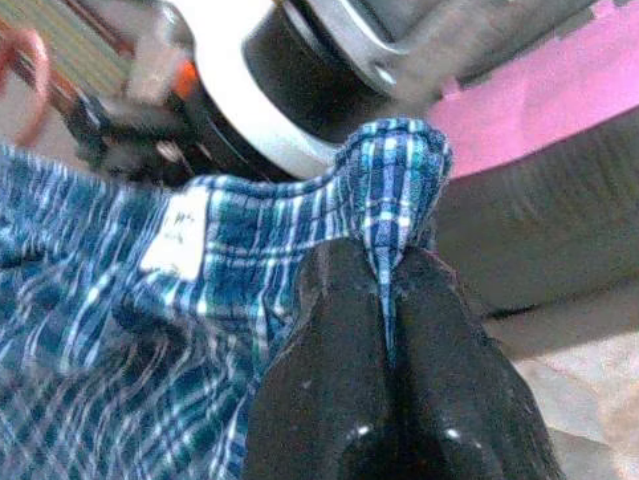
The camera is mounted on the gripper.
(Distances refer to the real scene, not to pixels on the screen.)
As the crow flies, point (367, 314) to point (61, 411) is 5.2 in.
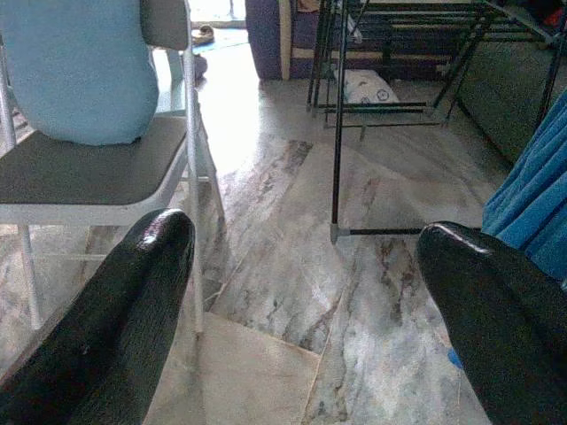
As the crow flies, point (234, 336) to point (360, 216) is 21.3 in.
